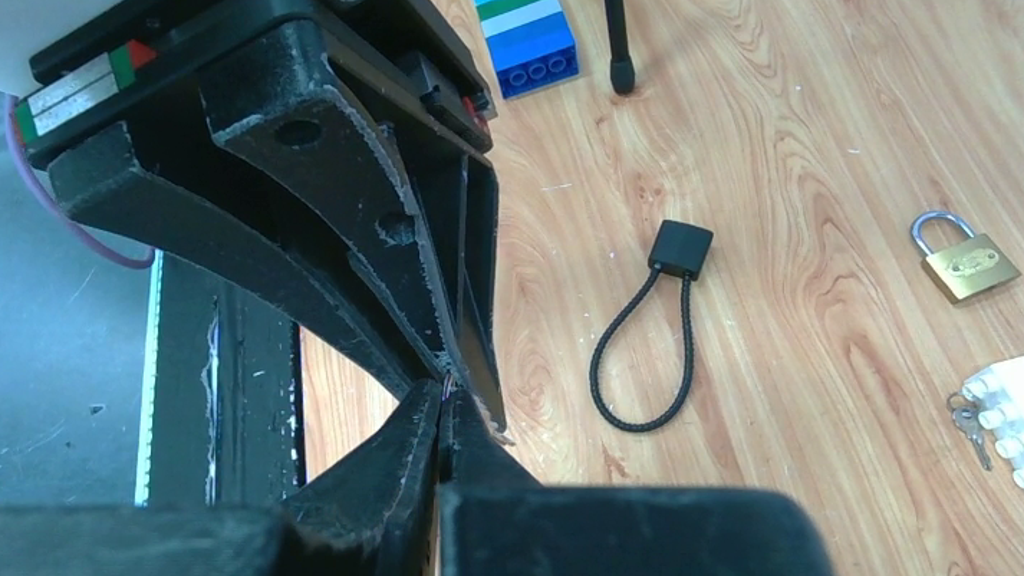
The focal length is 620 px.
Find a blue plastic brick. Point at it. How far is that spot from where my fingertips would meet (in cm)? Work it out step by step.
Where the fingertips would meet: pixel (442, 397), depth ≈ 14.9 cm
Blue plastic brick: pixel (534, 61), depth ≈ 47.7 cm
Ahead = object depth - fingertip depth = 47.7 - 14.9 = 32.8 cm
Right of the fingertips ≈ 5.8 cm
Down from the fingertips ≈ -22.1 cm
Total distance = √(ahead² + right² + down²) = √(32.8² + 5.8² + (-22.1)²) = 40.0 cm
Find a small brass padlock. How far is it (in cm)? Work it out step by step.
Position in the image: (970, 267)
Edges: (922, 215), (987, 288)
Span in the image = √((987 - 922)² + (288 - 215)²) = 98 px
True span ≈ 5.8 cm
Distance from the camera = focal length · true span / span in the image = 620 · 5.8 / 98 = 36.7 cm
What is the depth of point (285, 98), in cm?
9.3
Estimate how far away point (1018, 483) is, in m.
0.317
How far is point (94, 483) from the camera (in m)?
0.460
